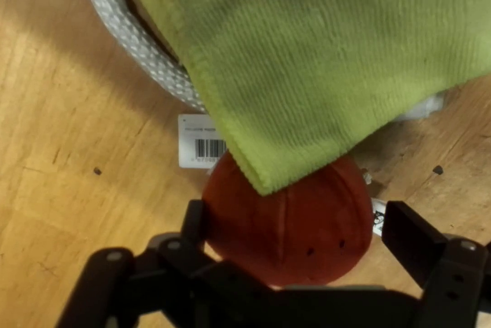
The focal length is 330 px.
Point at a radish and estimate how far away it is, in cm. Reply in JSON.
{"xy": [299, 234], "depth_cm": 12.9}
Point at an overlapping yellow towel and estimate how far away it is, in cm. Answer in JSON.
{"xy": [313, 78], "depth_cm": 11.8}
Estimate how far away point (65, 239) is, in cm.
22.0
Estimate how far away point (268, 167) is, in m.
0.12
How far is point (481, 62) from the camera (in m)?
0.12
